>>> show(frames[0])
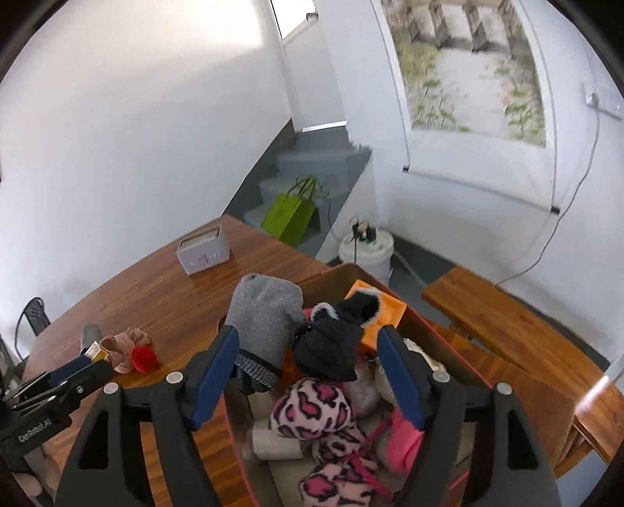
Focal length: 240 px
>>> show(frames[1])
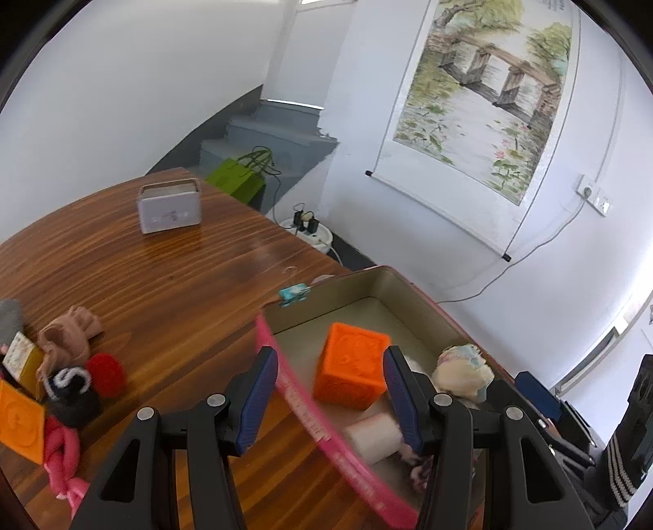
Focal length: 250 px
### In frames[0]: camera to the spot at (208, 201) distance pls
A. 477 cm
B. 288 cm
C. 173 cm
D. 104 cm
C

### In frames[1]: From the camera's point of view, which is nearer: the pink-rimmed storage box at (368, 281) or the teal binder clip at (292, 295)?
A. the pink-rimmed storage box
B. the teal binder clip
B

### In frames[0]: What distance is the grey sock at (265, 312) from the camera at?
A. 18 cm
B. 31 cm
A

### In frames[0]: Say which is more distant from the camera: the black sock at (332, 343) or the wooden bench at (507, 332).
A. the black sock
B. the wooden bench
B

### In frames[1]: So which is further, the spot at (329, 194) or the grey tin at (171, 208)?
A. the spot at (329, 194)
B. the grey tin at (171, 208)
A

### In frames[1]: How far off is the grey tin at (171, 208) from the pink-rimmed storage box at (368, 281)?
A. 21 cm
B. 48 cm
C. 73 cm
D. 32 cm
D

